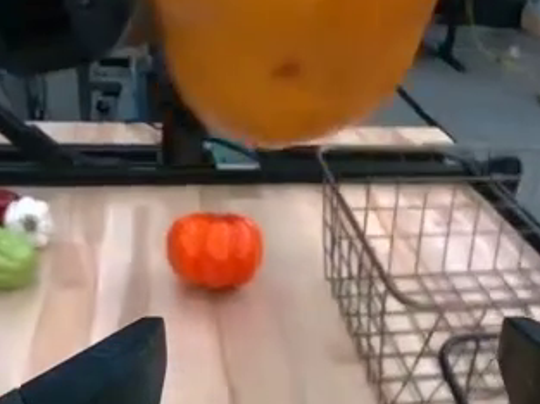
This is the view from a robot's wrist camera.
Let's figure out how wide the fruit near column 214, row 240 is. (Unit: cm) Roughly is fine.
8 cm.
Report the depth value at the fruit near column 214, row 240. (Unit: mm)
460 mm.
